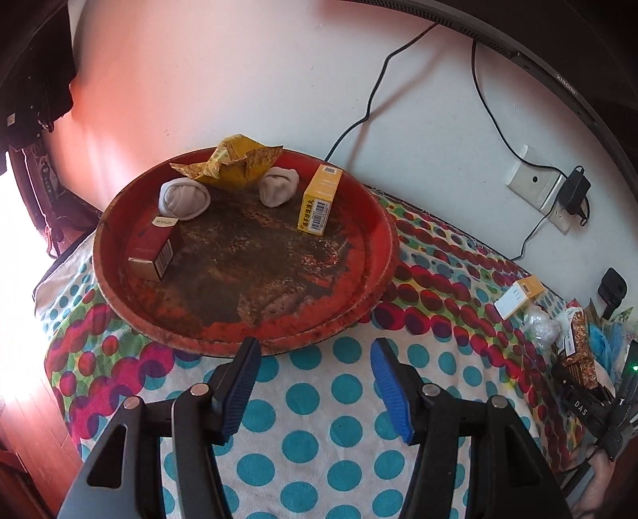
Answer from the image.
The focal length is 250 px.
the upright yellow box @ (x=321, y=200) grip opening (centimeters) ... 3.0
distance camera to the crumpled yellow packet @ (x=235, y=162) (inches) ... 8.5
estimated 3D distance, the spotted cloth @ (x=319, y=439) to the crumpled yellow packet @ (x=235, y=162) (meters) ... 0.250
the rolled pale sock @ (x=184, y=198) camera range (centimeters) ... 22.4
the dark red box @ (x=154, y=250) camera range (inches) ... 7.1
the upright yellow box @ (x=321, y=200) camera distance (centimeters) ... 24.3
